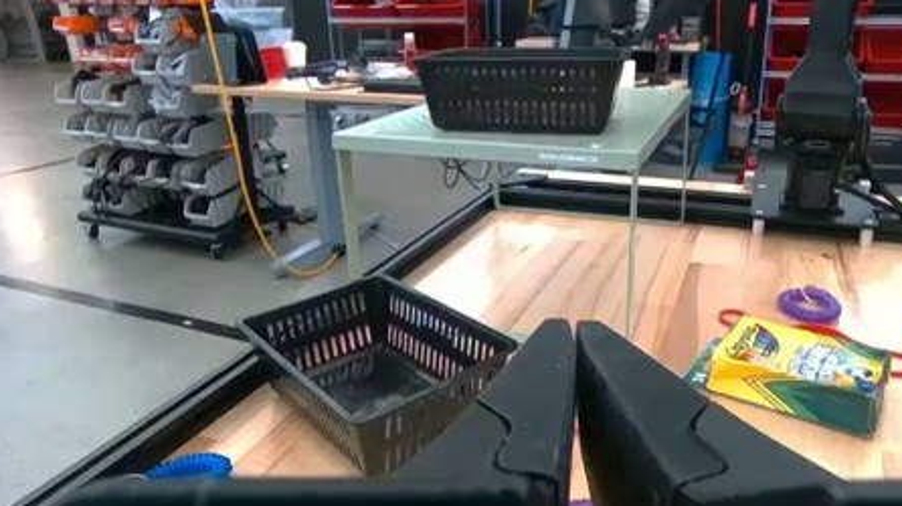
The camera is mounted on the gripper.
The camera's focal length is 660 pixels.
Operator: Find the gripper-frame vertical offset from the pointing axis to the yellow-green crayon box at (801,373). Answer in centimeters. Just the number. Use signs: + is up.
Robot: -16.0
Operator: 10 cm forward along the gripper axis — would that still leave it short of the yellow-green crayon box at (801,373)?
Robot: yes
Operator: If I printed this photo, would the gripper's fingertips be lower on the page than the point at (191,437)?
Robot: no
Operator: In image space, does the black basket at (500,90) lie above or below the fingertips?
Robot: above
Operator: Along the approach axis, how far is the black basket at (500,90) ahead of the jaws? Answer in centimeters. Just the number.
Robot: 37.2
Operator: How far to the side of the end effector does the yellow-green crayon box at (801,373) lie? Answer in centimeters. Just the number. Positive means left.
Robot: -16.6
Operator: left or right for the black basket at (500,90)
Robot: left
